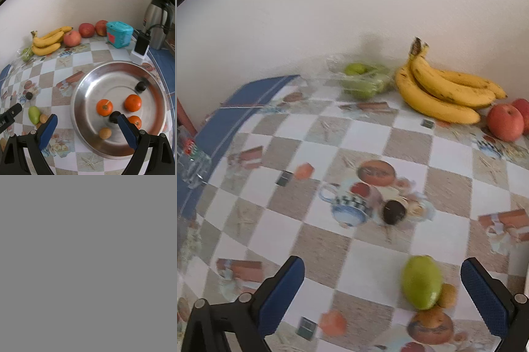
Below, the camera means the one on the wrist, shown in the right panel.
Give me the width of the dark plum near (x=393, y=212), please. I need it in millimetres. 27mm
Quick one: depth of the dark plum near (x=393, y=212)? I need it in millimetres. 204mm
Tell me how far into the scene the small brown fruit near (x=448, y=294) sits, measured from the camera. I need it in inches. 6.4in
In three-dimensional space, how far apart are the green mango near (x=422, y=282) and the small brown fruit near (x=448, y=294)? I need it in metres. 0.037m
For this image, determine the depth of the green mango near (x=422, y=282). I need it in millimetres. 155mm
